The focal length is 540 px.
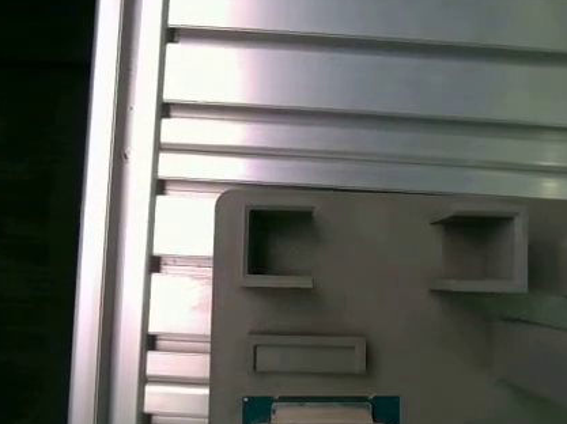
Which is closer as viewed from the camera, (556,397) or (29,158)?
(556,397)

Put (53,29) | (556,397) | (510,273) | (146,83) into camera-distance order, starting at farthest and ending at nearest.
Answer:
(53,29)
(146,83)
(510,273)
(556,397)

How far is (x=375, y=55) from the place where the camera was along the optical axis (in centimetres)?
28.7

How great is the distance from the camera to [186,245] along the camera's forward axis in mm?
276

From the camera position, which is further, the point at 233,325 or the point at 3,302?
the point at 3,302

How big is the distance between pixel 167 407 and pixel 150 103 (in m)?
0.155

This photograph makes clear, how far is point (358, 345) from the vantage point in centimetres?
25.2

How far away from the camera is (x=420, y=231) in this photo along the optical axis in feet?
0.887

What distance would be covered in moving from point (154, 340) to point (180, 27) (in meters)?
0.163

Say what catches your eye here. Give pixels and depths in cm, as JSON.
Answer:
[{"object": "slatted aluminium table", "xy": [427, 68], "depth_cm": 28.6}]

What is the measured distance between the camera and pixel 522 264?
23.1cm

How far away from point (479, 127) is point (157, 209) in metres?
0.173

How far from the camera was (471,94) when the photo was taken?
0.934ft

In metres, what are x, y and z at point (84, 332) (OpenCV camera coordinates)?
(-0.100, 0.061, 0.269)

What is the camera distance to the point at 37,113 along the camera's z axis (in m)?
1.122

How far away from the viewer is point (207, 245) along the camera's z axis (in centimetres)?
27.6

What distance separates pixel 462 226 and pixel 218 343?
0.135 m

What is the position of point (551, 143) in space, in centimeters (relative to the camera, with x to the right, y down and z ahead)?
(14.0, -3.6, 28.3)
